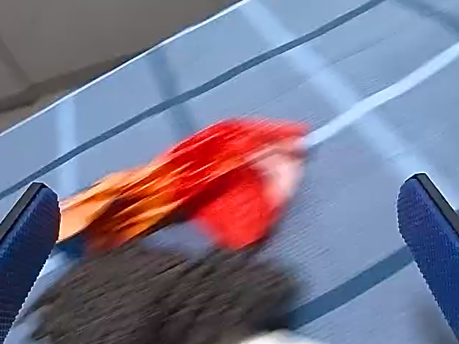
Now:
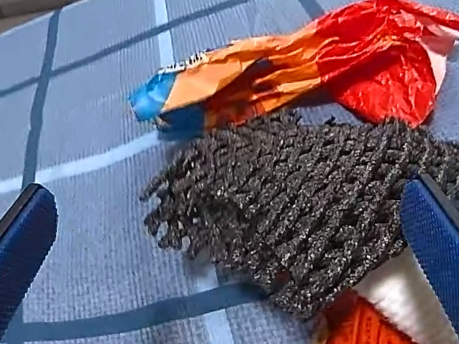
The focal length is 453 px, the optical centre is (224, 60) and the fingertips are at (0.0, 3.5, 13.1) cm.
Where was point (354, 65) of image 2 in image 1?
[202, 189]
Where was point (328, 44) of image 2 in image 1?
[180, 172]
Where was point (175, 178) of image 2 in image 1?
[49, 303]
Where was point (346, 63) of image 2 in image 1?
[194, 188]
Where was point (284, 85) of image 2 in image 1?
[146, 212]
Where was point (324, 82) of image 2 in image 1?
[177, 207]
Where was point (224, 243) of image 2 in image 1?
out of view
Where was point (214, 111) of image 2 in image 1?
[91, 240]
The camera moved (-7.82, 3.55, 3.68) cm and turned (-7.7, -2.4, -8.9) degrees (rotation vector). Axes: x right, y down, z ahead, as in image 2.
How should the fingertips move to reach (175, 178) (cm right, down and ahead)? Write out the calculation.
In image 1: (49, 303)
Lens distortion: too large to triangulate
Estimated depth ≈ 17.6 cm
Right of the camera ≈ -2.0 cm
Down from the camera ≈ 4.7 cm
From the fingertips = (right, down, depth) - fingertips = (-2.0, 4.7, 17.6) - (0.0, 3.5, 13.1) = (-2.0, 1.2, 4.5) cm
Between the fingers? no
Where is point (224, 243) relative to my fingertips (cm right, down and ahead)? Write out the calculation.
In image 1: out of view, so can't triangulate
Estimated depth ≈ 15.1 cm
Right of the camera ≈ 0.0 cm
Down from the camera ≈ 6.5 cm
From the fingertips = (right, down, depth) - fingertips = (0.0, 6.5, 15.1) - (0.0, 3.5, 13.1) = (0.0, 3.0, 2.0) cm
Between the fingers? no
